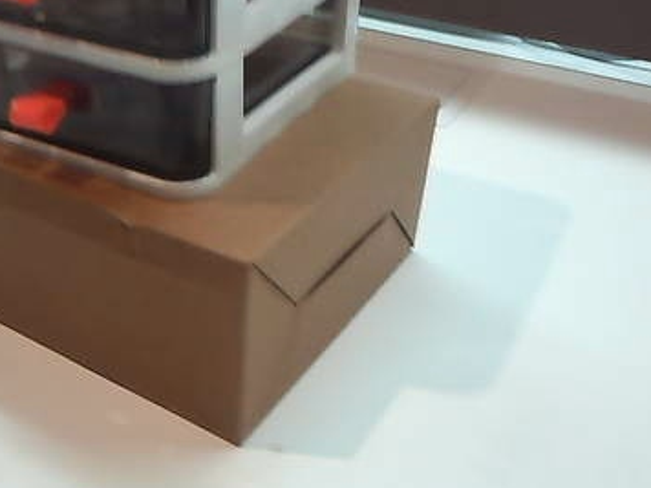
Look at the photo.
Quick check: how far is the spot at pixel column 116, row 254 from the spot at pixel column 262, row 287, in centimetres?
6 cm

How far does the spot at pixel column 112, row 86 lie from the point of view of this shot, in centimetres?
30 cm

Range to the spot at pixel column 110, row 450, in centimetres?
33 cm

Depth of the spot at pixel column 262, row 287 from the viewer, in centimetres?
30 cm

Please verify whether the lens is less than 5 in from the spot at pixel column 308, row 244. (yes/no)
no

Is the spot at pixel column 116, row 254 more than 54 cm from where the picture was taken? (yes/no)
no

